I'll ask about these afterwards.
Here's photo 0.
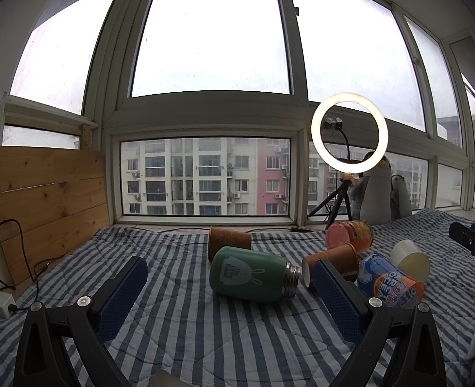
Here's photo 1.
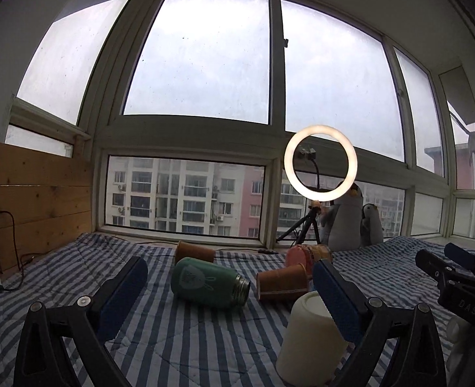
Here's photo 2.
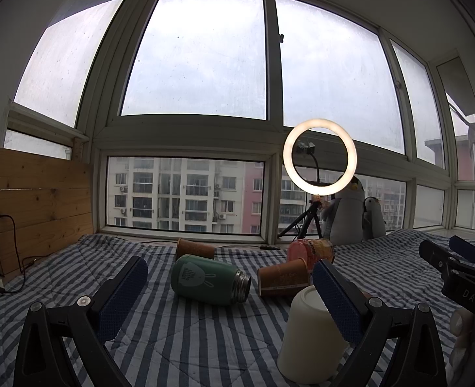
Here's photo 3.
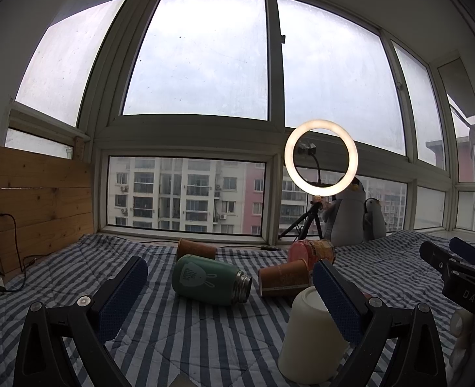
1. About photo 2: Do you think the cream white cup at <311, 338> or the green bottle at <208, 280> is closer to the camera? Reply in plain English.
The nearer one is the cream white cup.
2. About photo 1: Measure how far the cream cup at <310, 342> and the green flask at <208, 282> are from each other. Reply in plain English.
I get 0.187 m.
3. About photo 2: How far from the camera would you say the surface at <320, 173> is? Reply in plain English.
0.739 m or so.
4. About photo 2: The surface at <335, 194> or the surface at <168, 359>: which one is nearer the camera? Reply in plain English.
Looks like the surface at <168, 359>.
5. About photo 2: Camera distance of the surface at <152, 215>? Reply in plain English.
The depth is 0.736 m.
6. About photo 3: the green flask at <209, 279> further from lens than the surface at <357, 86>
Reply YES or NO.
NO.
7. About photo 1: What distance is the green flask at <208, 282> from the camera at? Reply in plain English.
The camera is 0.286 m from the green flask at <208, 282>.
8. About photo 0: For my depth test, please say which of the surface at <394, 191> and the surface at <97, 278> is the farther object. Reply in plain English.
That would be the surface at <394, 191>.
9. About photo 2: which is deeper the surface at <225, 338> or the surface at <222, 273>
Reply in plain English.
The surface at <222, 273> is deeper.
